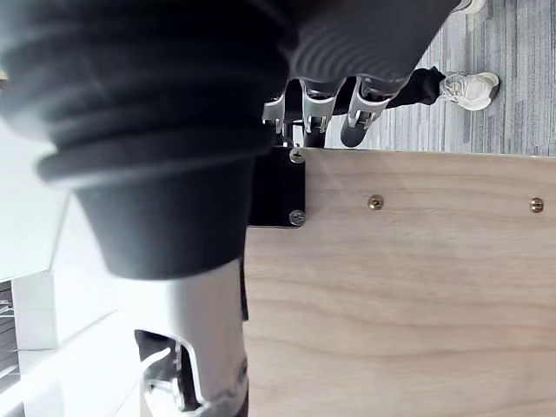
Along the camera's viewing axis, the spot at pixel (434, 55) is 1.156 m out.
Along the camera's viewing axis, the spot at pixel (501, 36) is 0.822 m out.
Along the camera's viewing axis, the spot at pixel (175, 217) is 0.055 m out.
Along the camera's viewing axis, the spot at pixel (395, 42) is 0.075 m out.
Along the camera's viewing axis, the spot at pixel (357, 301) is 0.139 m out.
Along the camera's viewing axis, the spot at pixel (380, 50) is 0.078 m out.
